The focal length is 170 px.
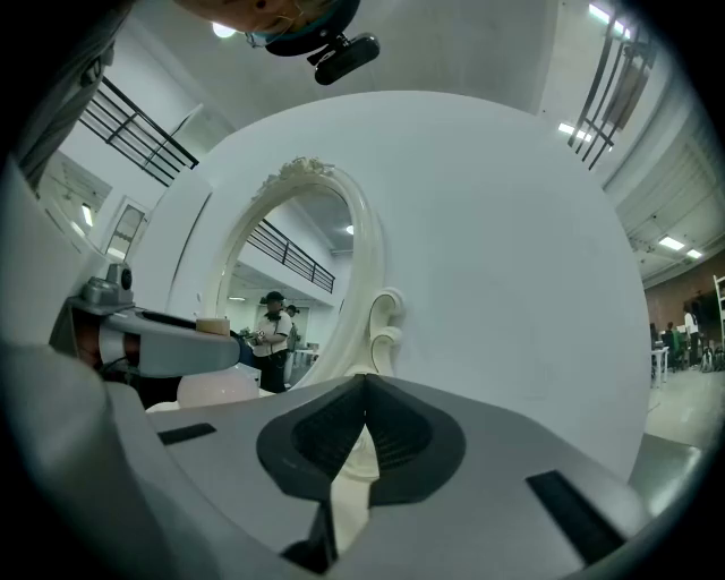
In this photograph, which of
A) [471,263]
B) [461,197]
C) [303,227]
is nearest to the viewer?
[471,263]

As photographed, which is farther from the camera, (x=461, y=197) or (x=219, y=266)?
(x=219, y=266)

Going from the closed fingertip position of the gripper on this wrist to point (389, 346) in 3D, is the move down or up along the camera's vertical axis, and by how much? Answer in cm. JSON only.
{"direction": "down", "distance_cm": 2.9}

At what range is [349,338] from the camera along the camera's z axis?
256 millimetres

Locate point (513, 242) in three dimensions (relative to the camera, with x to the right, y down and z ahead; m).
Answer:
(0.276, -0.088, 0.254)

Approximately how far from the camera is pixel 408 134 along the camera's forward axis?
1.322 feet

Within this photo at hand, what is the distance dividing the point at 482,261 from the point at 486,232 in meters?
0.064

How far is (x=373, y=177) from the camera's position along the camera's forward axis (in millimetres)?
367

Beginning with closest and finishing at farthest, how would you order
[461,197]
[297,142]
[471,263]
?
1. [471,263]
2. [461,197]
3. [297,142]

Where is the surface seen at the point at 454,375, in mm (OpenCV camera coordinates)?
(132, 125, 219)

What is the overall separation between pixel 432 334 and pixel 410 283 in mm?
88

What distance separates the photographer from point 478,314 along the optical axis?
9.33 inches

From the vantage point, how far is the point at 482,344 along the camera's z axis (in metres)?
0.223

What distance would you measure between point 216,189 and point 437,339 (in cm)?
117.0

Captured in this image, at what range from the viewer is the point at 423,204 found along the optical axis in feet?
1.039

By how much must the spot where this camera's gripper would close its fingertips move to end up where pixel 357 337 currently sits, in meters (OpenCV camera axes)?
(-0.004, 0.018, 0.148)

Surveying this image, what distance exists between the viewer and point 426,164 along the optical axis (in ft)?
1.149

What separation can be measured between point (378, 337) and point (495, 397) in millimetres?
203

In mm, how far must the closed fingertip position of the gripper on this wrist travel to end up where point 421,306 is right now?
185

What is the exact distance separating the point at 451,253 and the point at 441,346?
157 millimetres

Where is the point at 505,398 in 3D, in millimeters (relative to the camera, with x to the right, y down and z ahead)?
(212, 162, 189)

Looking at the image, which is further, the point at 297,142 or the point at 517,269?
the point at 297,142

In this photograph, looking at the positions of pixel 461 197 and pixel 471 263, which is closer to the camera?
pixel 471 263

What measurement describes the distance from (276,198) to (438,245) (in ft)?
1.663

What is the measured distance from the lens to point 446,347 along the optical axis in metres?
0.235

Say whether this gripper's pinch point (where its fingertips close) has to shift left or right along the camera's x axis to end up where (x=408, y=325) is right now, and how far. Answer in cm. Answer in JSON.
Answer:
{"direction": "right", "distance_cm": 7.4}

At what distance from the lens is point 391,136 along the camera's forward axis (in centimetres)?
41.2
